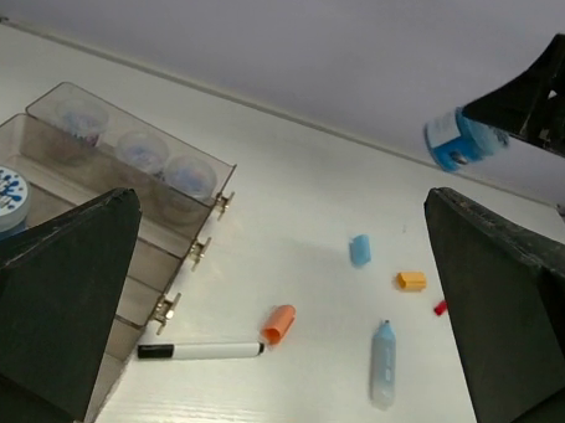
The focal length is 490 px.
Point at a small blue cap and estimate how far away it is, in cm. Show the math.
Position in the image: (359, 247)
Edges: (360, 235), (360, 266)
Apparent span = 266 - 235 = 31 px
True span ~ 4.3 cm
Depth = focal length * true span / apparent span = 490 * 4.3 / 31 = 68.0 cm
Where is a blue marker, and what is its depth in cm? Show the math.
Position in the image: (384, 344)
Edges: (381, 408), (383, 321)
Apparent span = sqrt((383 - 381)**2 + (408 - 321)**2) = 87 px
True span ~ 9.8 cm
Depth = focal length * true span / apparent span = 490 * 9.8 / 87 = 55.2 cm
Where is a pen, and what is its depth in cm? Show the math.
Position in the image: (170, 350)
Edges: (137, 352), (263, 349)
Apparent span = sqrt((263 - 137)**2 + (352 - 349)**2) = 126 px
True span ~ 12.2 cm
Depth = focal length * true span / apparent span = 490 * 12.2 / 126 = 47.4 cm
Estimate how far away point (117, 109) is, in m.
0.57
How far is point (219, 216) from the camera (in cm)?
59.7
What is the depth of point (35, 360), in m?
0.09
